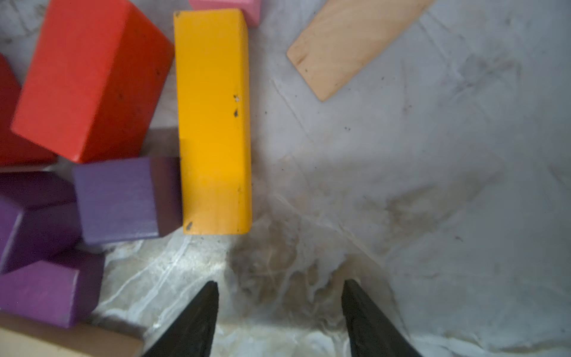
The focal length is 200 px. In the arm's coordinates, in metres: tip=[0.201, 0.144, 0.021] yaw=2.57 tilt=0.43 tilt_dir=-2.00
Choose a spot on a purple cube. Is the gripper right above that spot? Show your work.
Purple cube: at (129, 201)
Where the gripper would land: (284, 279)
Gap right in the image ≈ -0.057 m
Gap up in the image ≈ 0.042 m
Image right, in the arm's axes = (cos(yaw), sin(yaw)) = (cos(2.57), sin(2.57)) = (-0.841, 0.541)
Image up, in the arm's axes = (-sin(yaw), cos(yaw)) = (-0.541, -0.841)
Move = gap right * image right + gap up * image up = -0.057 * (-0.841, 0.541) + 0.042 * (-0.541, -0.841) = (0.025, -0.066) m
Goal = tip + move = (0.201, 0.144) + (0.025, -0.066) = (0.226, 0.078) m
Length of the move = sqrt(0.025^2 + (-0.066)^2) = 0.071 m
Lined up (within 0.02 m)? 0.071 >= 0.02, so no
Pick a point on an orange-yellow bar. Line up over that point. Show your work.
Orange-yellow bar: at (211, 34)
Where the gripper would land: (284, 279)
Gap right in the image ≈ -0.029 m
Gap up in the image ≈ 0.106 m
Image right, in the arm's axes = (cos(yaw), sin(yaw)) = (cos(2.57), sin(2.57)) = (-0.841, 0.541)
Image up, in the arm's axes = (-sin(yaw), cos(yaw)) = (-0.541, -0.841)
Move = gap right * image right + gap up * image up = -0.029 * (-0.841, 0.541) + 0.106 * (-0.541, -0.841) = (-0.033, -0.105) m
Goal = tip + move = (0.201, 0.144) + (-0.033, -0.105) = (0.168, 0.039) m
Length of the move = sqrt((-0.033)^2 + (-0.105)^2) = 0.110 m
Already lined up (within 0.02 m)? 0.110 >= 0.02, so no
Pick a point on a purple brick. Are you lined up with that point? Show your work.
Purple brick: at (50, 291)
Where the gripper would land: (284, 279)
Gap right in the image ≈ -0.110 m
Gap up in the image ≈ -0.001 m
Image right, in the arm's axes = (cos(yaw), sin(yaw)) = (cos(2.57), sin(2.57)) = (-0.841, 0.541)
Image up, in the arm's axes = (-sin(yaw), cos(yaw)) = (-0.541, -0.841)
Move = gap right * image right + gap up * image up = -0.110 * (-0.841, 0.541) + (-0.001) * (-0.541, -0.841) = (0.093, -0.059) m
Goal = tip + move = (0.201, 0.144) + (0.093, -0.059) = (0.294, 0.085) m
Length of the move = sqrt(0.093^2 + (-0.059)^2) = 0.110 m
Lined up (within 0.02 m)? 0.110 >= 0.02, so no
